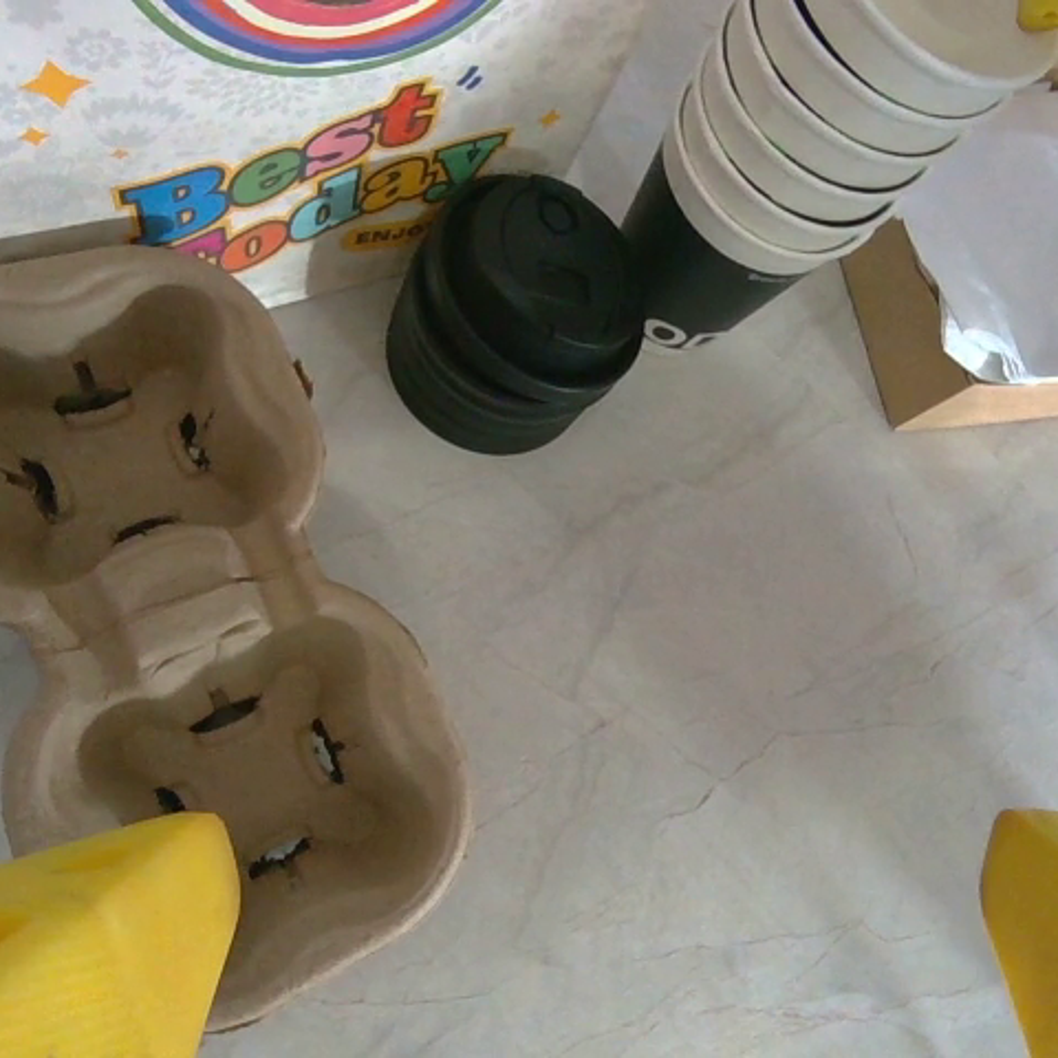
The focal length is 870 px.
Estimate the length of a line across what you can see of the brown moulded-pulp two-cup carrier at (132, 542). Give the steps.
True size ≈ 21.3 cm
Edge pixels: (19, 264), (311, 981)
Size in pixels = √((311 − 19)² + (981 − 264)²) = 774 px
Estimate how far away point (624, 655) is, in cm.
36.3
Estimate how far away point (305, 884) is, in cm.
24.4
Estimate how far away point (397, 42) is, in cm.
24.0
